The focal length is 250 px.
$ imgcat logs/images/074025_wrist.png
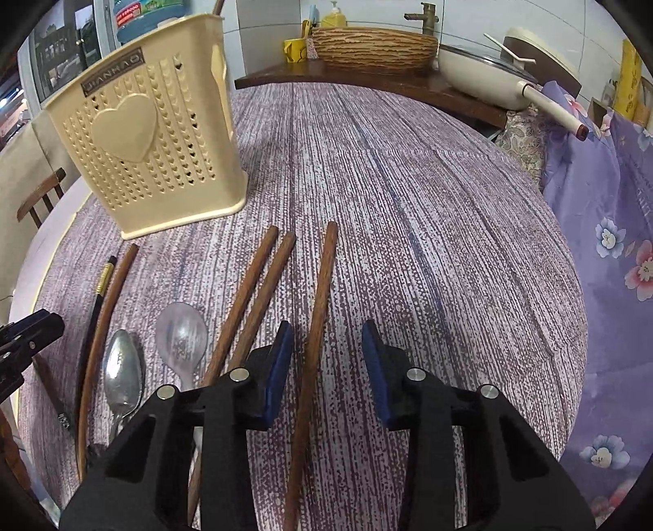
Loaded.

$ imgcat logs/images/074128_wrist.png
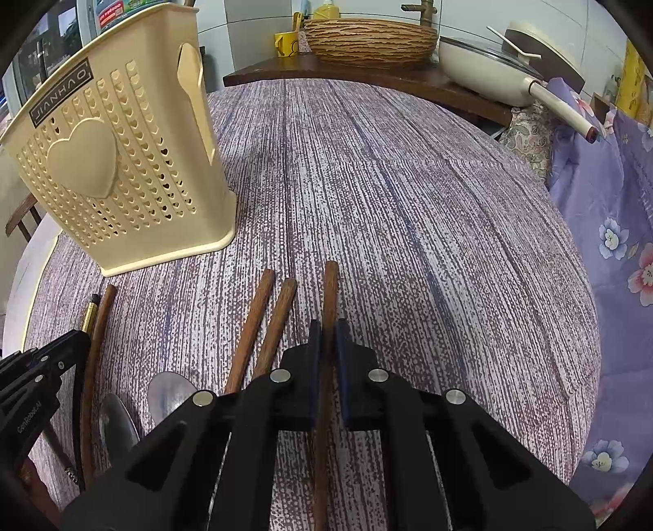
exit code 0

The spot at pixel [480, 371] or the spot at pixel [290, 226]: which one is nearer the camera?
spot at pixel [480, 371]

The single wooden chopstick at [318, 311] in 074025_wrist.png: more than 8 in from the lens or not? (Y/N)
N

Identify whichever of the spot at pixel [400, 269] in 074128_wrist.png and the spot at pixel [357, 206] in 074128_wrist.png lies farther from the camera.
spot at pixel [357, 206] in 074128_wrist.png

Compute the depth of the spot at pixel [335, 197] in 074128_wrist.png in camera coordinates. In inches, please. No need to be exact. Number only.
7

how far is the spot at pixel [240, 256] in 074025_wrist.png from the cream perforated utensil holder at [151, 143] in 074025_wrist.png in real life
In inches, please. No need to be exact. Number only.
4

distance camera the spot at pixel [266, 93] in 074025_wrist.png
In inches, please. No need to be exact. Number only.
16

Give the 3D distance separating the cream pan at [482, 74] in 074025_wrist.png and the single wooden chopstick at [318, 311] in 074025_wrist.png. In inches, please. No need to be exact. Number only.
24

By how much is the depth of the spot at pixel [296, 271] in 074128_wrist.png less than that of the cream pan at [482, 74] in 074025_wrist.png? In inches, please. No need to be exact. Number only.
8

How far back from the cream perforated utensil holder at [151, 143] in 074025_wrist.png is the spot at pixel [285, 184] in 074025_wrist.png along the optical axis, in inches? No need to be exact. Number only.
3

